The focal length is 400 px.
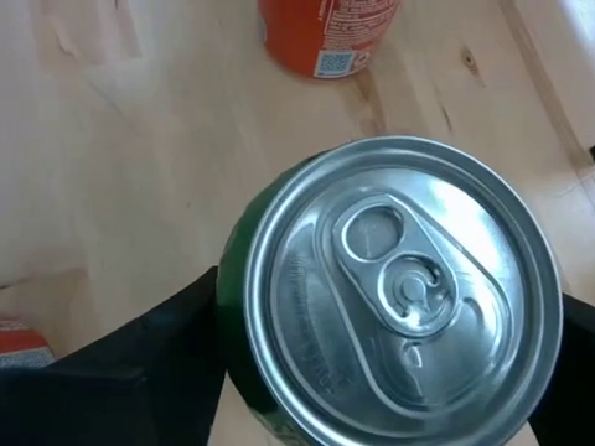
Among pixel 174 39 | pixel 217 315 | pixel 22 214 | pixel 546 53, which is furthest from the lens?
pixel 546 53

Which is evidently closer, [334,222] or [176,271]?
[334,222]

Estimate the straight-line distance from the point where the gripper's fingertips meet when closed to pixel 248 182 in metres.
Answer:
0.102

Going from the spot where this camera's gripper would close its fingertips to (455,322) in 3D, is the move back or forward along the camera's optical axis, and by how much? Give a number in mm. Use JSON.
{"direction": "back", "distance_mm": 42}

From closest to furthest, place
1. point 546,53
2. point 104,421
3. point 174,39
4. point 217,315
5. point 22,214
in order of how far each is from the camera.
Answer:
point 104,421 → point 217,315 → point 22,214 → point 174,39 → point 546,53

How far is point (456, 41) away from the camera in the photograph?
22.3 cm

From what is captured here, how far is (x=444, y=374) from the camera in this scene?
2.52 inches

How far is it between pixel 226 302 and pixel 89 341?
0.129 meters

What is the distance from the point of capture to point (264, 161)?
196 mm

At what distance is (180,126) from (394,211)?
152 millimetres

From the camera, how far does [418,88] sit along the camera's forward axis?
0.214 metres

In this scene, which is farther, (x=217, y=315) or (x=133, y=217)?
(x=133, y=217)

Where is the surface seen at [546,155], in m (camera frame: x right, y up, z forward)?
(0.140, 0.038, 0.213)

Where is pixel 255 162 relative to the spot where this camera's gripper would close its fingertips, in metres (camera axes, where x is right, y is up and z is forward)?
(-0.040, 0.046, 0.088)

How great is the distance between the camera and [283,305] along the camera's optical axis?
66 millimetres

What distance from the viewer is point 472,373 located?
0.064 metres

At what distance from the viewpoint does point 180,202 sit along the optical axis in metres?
0.188

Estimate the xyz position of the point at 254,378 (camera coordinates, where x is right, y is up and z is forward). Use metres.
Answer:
(-0.007, -0.025, 0.065)

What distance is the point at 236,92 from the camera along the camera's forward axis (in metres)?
0.203

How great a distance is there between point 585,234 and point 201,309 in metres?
0.215

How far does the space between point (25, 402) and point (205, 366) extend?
0.042m

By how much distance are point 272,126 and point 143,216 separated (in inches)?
2.86

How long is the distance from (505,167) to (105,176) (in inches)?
7.83

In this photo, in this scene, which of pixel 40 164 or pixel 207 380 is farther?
pixel 40 164

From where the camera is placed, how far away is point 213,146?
0.195m

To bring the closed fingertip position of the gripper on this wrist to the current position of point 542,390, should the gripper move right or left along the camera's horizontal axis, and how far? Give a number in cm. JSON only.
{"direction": "right", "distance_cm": 2.0}

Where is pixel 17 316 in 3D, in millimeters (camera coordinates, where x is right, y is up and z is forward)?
(-112, -38, 172)
